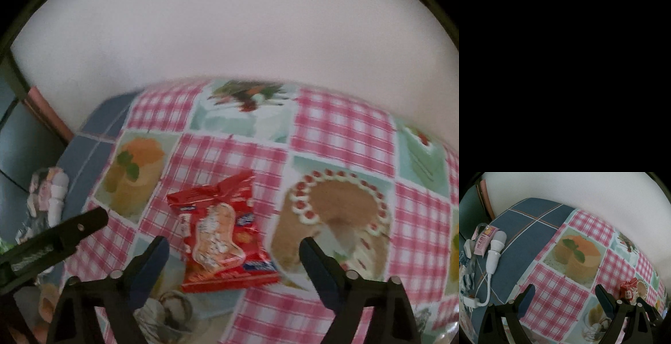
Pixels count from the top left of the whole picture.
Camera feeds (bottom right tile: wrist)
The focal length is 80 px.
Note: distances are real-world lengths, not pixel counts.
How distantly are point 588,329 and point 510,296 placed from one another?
170 millimetres

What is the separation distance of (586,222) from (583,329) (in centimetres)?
25.7

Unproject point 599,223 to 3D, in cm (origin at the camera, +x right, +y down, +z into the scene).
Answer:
(9.9, -11.3, 20.0)

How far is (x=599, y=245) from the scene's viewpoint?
0.191 meters

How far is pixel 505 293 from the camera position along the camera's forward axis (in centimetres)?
12.7

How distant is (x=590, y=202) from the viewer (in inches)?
8.70

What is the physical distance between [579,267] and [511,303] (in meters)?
0.139

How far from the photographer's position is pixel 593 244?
0.625ft

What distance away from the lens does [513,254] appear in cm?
16.3

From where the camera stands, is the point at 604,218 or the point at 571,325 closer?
the point at 571,325

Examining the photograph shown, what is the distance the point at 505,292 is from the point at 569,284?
0.436 ft

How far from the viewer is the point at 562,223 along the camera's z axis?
0.719 ft

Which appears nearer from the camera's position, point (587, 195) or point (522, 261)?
point (522, 261)

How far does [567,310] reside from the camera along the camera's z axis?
13.3 centimetres

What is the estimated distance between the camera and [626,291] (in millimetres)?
121

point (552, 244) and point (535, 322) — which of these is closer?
point (535, 322)

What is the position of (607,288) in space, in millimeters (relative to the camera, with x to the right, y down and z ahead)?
(94, 57, 158)

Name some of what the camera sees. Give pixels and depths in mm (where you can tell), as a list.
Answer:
- blue plaid cloth [525,231]: 192 mm
- pink snack packet [484,241]
- cable [494,250]
- white wall [578,192]
